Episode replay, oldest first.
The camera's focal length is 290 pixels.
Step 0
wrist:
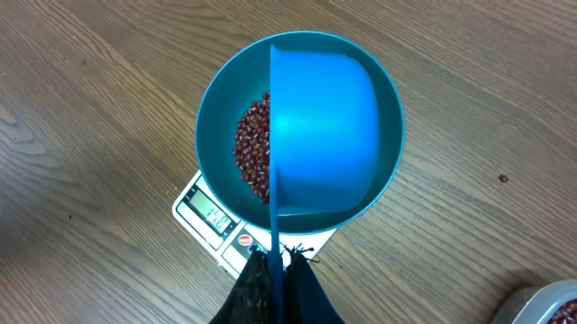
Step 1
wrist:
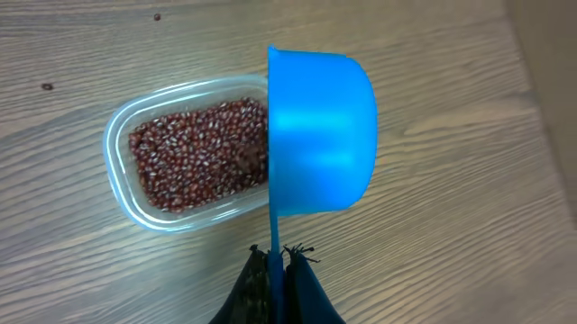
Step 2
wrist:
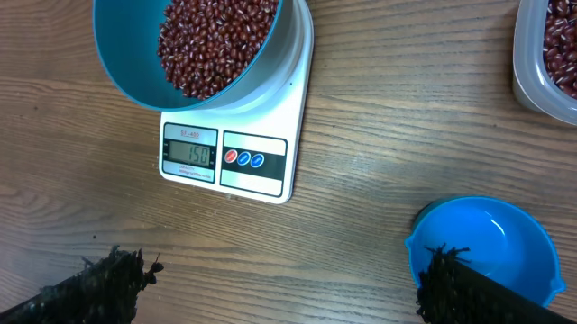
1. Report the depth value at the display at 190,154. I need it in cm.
30.9 cm
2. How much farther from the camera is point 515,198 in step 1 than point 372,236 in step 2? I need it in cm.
17.4 cm
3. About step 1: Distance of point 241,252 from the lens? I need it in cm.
31.8 cm
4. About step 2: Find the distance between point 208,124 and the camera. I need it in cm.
29.5 cm
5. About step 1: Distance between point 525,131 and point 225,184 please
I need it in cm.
47.4 cm
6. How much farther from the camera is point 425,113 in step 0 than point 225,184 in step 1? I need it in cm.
4.4 cm
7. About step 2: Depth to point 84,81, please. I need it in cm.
38.3 cm
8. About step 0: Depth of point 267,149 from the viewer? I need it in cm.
27.5 cm
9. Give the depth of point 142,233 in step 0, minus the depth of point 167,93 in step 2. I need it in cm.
8.2 cm
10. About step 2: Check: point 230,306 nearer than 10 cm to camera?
No
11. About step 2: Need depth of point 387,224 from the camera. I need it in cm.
25.9 cm
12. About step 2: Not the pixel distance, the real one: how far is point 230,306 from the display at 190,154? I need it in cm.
16.7 cm
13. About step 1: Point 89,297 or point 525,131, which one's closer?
Point 89,297
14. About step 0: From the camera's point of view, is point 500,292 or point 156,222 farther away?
Point 156,222
